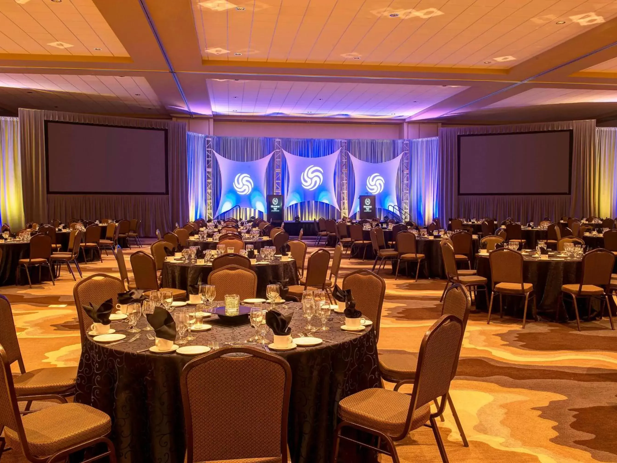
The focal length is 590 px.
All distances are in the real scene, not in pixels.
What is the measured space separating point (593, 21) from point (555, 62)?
2338 millimetres

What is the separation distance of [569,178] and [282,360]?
17.8m

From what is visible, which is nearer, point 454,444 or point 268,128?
point 454,444

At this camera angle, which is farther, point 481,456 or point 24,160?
point 24,160

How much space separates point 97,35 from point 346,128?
40.2 ft

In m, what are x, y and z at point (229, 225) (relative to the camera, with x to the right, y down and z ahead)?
(-1.94, -0.16, 14.49)

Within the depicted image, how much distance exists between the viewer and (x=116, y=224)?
48.0 feet

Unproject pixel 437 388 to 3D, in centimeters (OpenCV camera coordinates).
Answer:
(65, 78, 296)

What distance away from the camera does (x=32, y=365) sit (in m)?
5.28

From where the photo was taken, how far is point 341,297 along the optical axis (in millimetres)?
3807

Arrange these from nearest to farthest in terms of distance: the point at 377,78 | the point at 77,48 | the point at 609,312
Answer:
the point at 609,312 → the point at 77,48 → the point at 377,78

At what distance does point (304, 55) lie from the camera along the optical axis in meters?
11.1

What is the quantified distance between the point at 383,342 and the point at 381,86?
30.4ft

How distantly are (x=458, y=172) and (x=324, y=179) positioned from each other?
446 centimetres

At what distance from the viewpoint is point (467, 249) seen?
10270 mm

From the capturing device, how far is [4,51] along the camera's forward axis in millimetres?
10943

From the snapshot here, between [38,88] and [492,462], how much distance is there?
47.9ft

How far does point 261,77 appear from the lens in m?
12.6

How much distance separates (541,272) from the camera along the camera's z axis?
23.8 ft

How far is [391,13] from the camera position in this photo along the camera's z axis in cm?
868

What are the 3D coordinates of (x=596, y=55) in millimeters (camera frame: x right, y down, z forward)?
(5186, -3165, 10673)

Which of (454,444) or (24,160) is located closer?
(454,444)

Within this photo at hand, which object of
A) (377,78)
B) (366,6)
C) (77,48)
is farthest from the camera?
(377,78)
